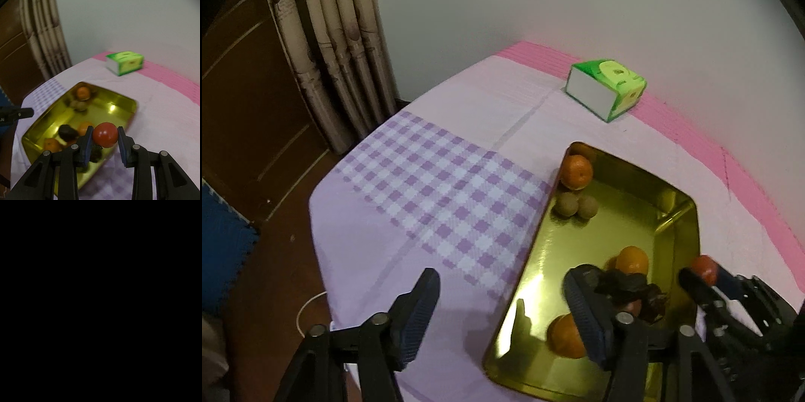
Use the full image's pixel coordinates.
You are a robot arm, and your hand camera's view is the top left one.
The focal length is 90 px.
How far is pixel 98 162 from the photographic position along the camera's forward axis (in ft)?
0.498

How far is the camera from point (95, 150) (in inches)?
6.53

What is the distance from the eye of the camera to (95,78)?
35.8 centimetres

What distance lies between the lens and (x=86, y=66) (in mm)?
455

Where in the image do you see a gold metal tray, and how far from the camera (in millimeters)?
(129, 106), 209 millimeters

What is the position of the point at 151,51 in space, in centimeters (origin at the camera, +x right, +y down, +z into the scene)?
(25.0, -24.2, 37.2)

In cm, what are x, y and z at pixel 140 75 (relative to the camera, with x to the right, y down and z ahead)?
(15.6, -9.4, 33.4)

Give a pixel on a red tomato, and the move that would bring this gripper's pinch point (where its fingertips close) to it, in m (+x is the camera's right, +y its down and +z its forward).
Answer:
(105, 134), offset (-0.002, -0.005, -0.031)

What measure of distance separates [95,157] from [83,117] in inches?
4.12

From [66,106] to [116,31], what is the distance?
499mm

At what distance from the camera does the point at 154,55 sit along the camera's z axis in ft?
1.227

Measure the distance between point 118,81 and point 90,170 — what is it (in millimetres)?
281

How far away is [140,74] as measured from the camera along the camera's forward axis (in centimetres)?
34.5

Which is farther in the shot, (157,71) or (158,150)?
(157,71)

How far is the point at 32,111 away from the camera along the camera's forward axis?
145mm

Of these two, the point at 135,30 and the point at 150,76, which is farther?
the point at 135,30

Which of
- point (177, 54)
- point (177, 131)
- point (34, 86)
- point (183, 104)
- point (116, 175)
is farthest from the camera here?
point (34, 86)

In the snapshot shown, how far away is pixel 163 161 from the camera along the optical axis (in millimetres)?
49
